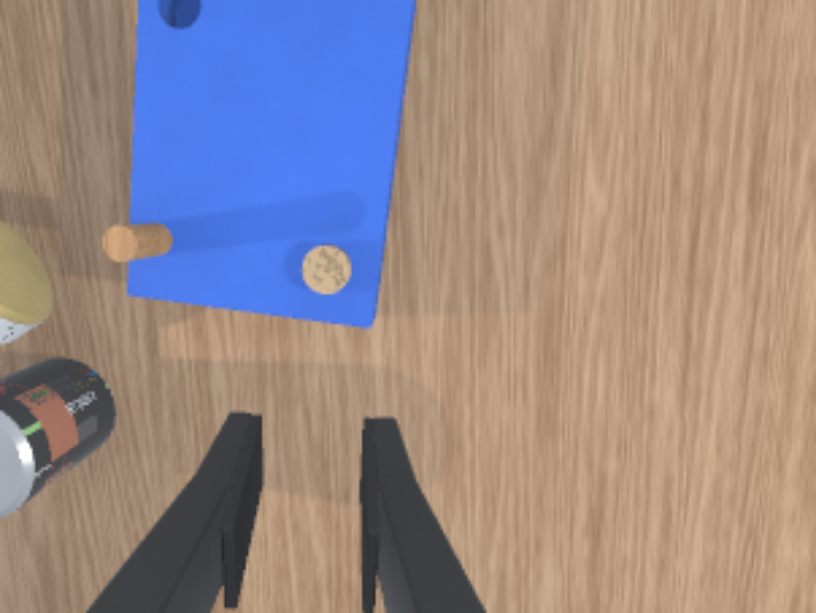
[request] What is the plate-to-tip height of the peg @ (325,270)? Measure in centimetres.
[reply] 1
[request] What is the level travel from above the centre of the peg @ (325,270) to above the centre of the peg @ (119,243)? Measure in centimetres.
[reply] 11
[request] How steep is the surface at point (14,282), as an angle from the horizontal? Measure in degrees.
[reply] 90
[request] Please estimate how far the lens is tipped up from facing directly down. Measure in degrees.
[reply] 9
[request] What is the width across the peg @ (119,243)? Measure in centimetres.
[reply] 2
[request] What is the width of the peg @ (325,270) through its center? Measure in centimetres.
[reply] 3
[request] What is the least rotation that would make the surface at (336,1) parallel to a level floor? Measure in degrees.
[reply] 0
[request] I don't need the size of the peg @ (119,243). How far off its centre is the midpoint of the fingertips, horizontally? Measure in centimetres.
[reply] 14
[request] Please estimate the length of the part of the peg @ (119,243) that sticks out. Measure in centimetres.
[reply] 5
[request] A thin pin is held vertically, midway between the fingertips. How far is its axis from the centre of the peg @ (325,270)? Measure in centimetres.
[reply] 4
